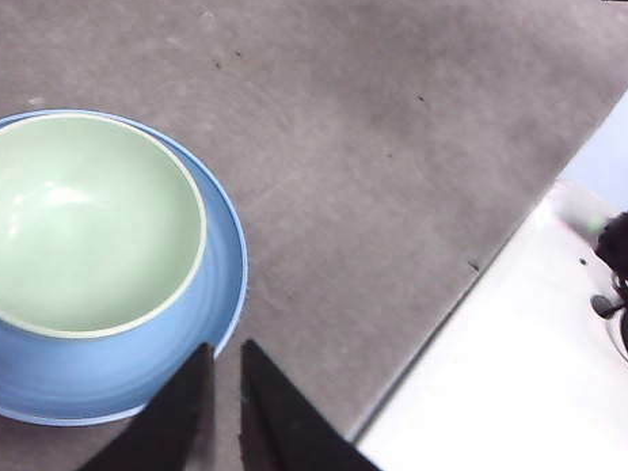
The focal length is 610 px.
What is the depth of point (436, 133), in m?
0.522
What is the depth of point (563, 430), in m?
0.404
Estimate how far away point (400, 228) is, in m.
0.457
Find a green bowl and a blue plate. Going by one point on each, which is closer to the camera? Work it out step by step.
Green bowl: pixel (72, 217), depth ≈ 38.4 cm
Blue plate: pixel (30, 378), depth ≈ 32.6 cm
Depths: 32.6 < 38.4
Answer: blue plate
